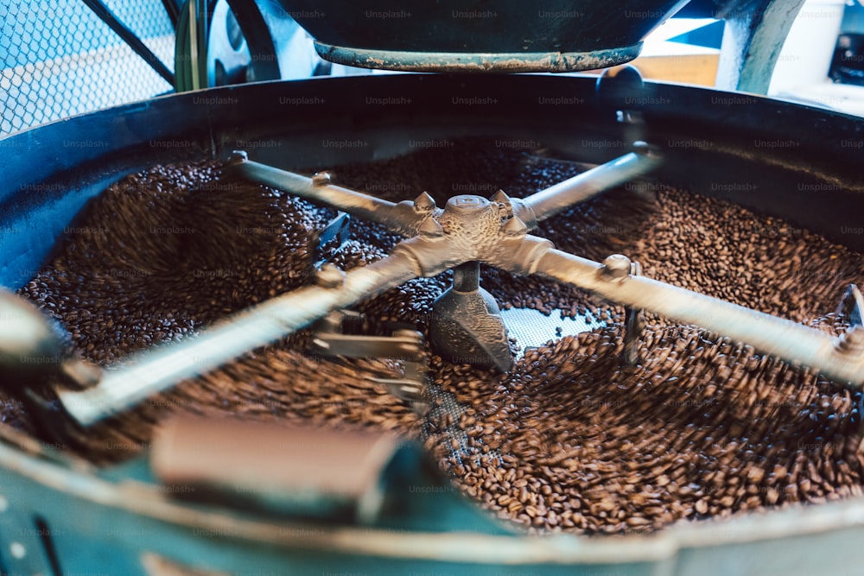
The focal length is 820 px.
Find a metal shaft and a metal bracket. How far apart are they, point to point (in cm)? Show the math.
Metal shaft: at (232, 338), depth: about 63.6 cm
Metal bracket: at (374, 348), depth: about 70.2 cm
Gap across the image: about 10.6 cm
Depth gap = 70.2 - 63.6 = 6.6 cm
Total distance = sqrt(gap across the image^2 + depth gap^2) = sqrt(10.6^2 + 6.6^2) = 12.5 cm
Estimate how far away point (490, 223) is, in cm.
76.3
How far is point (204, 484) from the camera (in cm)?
39.3
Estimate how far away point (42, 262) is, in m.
0.871
